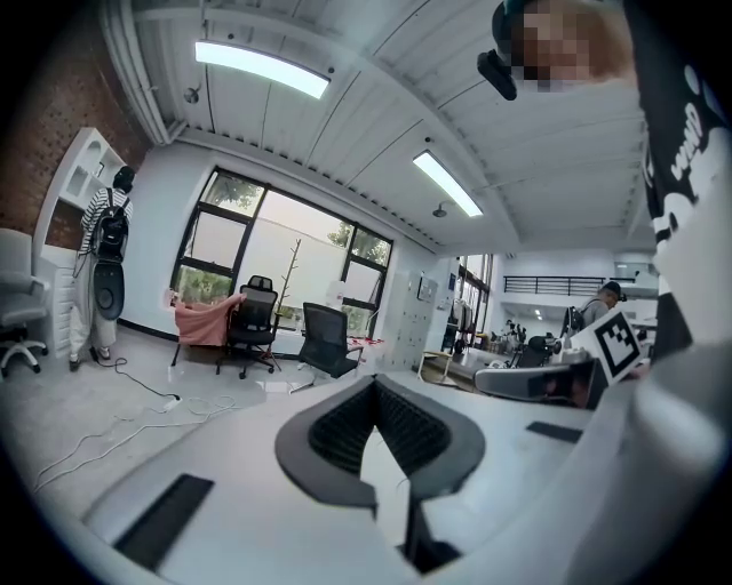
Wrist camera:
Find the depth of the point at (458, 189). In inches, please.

About 66.8 in.

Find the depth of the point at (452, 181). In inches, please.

About 62.9 in.

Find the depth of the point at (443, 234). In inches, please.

About 141.2 in.

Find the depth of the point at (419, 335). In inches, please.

About 133.6 in.

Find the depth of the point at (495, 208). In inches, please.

About 78.5 in.

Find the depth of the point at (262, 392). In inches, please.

About 56.2 in.

